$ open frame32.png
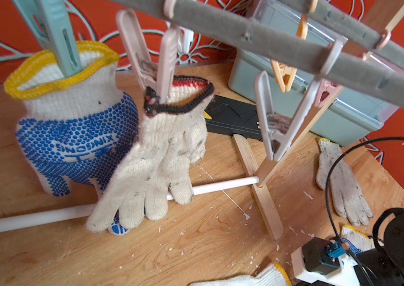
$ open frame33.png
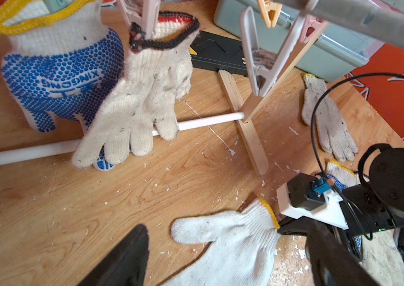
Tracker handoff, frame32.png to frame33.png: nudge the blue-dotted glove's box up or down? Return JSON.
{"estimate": "up"}
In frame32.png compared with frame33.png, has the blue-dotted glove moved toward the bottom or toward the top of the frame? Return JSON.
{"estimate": "toward the bottom"}
